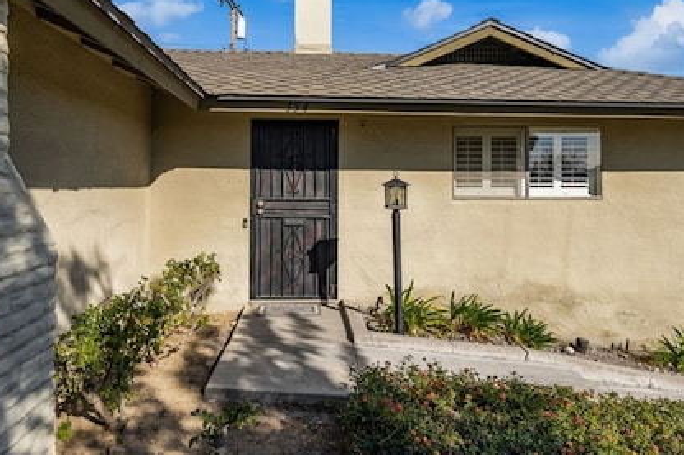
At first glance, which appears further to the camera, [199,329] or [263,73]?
[263,73]

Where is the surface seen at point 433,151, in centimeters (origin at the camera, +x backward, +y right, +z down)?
(-641, 132, -113)

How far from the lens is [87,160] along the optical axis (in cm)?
405

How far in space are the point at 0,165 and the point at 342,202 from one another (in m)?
4.49

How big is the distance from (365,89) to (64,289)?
13.9 feet

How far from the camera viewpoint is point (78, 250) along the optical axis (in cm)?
400

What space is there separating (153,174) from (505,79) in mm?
5464

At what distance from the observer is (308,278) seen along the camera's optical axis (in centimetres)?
648

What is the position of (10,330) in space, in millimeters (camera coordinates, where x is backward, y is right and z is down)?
(-2327, -1777, 545)

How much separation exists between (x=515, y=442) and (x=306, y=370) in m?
1.93

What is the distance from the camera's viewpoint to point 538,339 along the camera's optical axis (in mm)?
6259

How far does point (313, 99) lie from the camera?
553cm

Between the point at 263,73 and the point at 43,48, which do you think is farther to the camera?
the point at 263,73

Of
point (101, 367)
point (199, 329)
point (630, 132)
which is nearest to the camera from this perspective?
point (101, 367)

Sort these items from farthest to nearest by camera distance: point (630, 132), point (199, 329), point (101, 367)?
point (630, 132) > point (199, 329) > point (101, 367)

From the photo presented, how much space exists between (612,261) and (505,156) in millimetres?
2190

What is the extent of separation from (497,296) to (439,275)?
90 cm

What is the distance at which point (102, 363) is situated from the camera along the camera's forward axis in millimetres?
3159

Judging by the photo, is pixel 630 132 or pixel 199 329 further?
pixel 630 132

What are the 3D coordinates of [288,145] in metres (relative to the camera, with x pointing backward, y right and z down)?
(-6.25, -0.79, -1.21)

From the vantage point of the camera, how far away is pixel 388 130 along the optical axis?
6.32 metres

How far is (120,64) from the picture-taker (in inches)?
161

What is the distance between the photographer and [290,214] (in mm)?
6354
